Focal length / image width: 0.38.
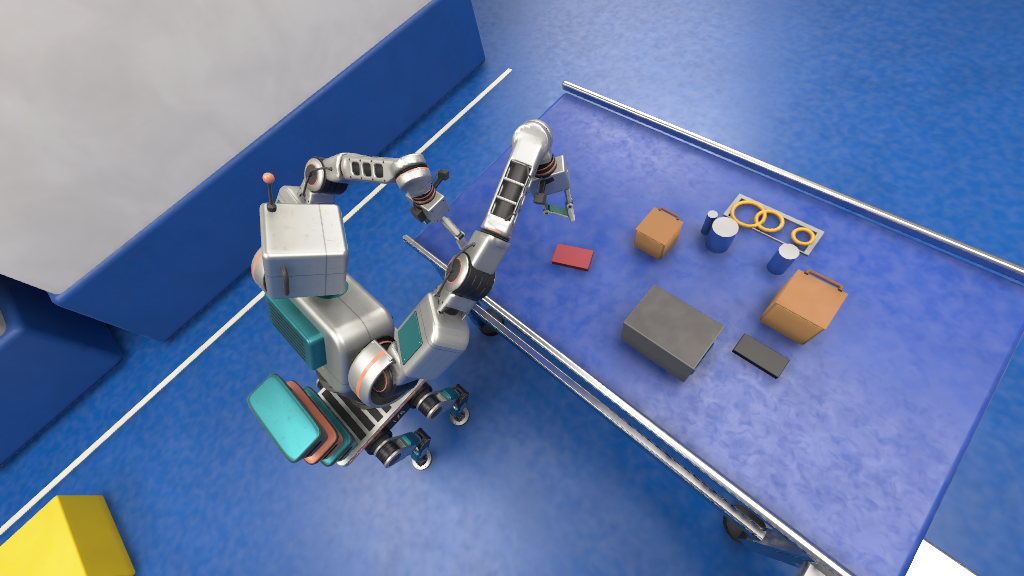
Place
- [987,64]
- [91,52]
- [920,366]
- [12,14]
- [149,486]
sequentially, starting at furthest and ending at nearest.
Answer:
[987,64], [149,486], [91,52], [12,14], [920,366]

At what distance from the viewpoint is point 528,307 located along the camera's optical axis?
127.5 centimetres

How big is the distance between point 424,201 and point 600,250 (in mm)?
588

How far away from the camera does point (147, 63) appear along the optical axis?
180.1cm

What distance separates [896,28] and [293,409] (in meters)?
3.997

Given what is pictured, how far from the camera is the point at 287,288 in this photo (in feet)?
3.038

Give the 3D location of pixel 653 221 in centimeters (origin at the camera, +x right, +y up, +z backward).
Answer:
(42.3, 19.9, -122.7)

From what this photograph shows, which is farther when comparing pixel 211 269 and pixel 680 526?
pixel 211 269

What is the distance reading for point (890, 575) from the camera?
33.60 inches

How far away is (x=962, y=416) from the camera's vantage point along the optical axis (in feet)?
3.128

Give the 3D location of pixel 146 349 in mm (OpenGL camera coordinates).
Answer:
(-2269, -382, -2547)

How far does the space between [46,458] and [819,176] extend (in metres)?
4.608

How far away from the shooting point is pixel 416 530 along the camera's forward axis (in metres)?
1.822

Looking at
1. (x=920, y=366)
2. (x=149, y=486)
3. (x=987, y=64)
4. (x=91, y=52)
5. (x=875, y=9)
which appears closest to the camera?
(x=920, y=366)

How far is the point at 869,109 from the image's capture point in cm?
239.5

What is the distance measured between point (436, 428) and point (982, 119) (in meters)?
3.353

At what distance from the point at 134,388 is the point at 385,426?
76.67 inches

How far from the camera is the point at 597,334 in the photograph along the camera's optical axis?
119.7cm

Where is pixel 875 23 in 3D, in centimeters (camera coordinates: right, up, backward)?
(238.1, 173.2, -268.7)

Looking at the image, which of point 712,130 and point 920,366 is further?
point 712,130

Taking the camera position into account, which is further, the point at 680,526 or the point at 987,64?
the point at 987,64

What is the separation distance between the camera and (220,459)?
2136 millimetres

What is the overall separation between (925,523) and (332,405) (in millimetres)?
1710
